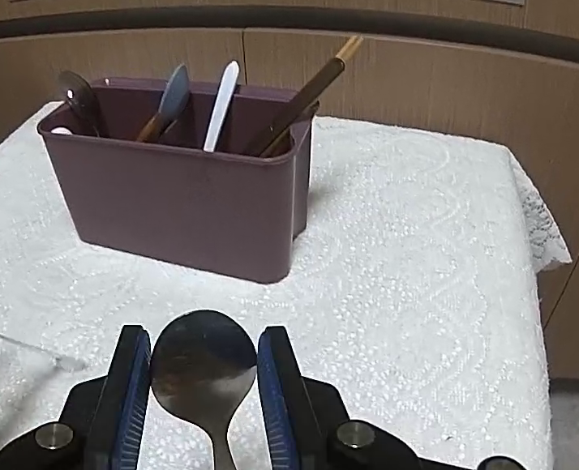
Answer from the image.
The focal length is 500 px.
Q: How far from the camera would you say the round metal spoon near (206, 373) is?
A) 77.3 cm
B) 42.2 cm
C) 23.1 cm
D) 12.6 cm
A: D)
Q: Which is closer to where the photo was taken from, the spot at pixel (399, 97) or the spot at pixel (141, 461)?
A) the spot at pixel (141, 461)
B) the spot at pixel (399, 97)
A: A)
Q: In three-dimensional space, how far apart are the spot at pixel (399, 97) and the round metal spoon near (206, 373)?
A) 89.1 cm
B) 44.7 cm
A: B)
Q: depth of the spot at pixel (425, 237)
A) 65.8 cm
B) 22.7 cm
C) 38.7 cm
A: C)
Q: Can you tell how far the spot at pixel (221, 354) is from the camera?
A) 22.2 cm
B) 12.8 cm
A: B)
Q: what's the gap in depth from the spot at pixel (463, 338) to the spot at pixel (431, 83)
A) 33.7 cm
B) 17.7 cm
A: B)
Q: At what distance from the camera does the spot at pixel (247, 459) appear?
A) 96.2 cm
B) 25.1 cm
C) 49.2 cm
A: B)
